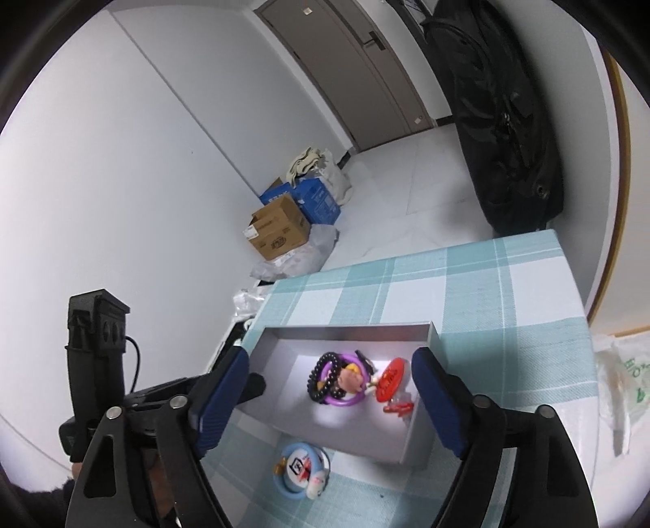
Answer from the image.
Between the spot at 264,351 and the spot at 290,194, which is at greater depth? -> the spot at 290,194
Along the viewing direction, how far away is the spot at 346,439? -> 18.8 cm
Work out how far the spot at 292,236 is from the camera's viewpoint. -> 117.4 cm
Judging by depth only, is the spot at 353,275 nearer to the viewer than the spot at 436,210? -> yes
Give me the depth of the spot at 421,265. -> 29.0 cm
